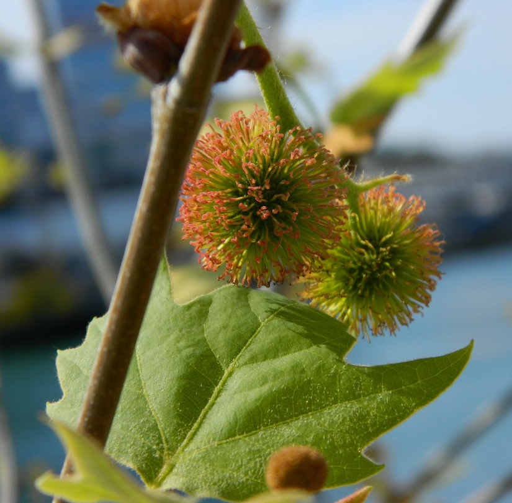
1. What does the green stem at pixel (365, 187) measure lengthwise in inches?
Approximately 0.4 inches.
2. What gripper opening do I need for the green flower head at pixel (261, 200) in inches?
Approximately 1.0 inches.
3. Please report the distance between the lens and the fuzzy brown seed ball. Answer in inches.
Approximately 3.9 inches.
